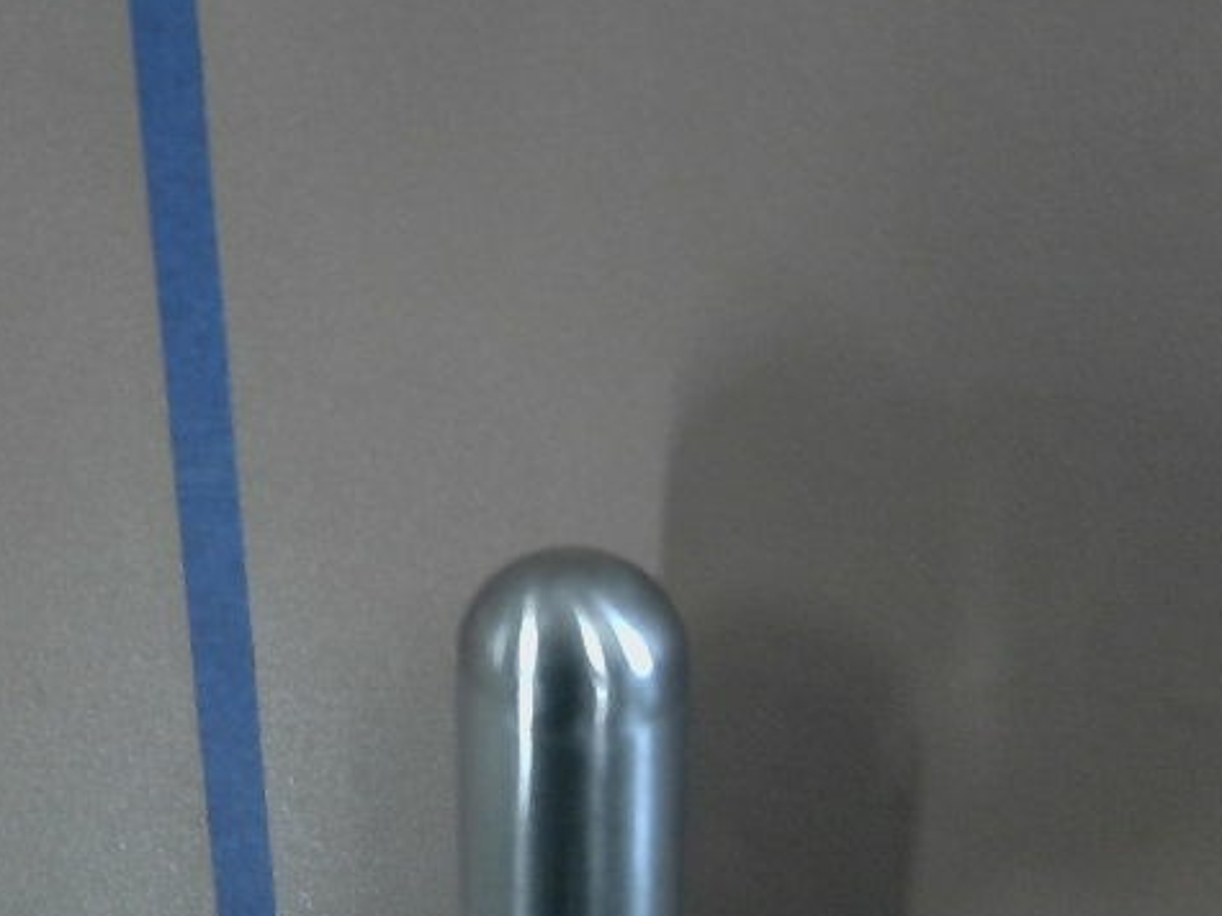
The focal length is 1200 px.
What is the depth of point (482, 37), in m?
0.147
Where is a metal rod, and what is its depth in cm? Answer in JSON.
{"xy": [572, 639], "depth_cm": 12.2}
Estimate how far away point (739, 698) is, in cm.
15.4
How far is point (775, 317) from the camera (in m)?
0.143
